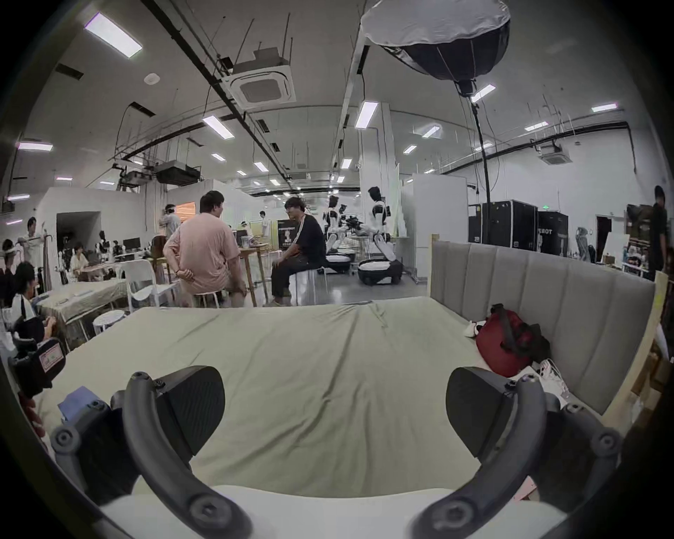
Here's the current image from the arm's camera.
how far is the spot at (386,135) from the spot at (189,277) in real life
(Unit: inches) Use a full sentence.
The vector from the spot at (189,277) to the spot at (386,135) has a length of 249.6 in.
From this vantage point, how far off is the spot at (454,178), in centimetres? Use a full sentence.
The spot at (454,178) lies at roughly 270.7 cm from the camera.
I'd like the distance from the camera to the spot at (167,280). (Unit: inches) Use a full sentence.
The depth of the spot at (167,280) is 90.4 in.
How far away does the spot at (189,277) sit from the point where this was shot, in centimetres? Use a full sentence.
From the viewpoint of this photo, the spot at (189,277) is 129.4 cm away.
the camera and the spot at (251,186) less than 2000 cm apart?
Yes.
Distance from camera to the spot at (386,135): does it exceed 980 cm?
No.
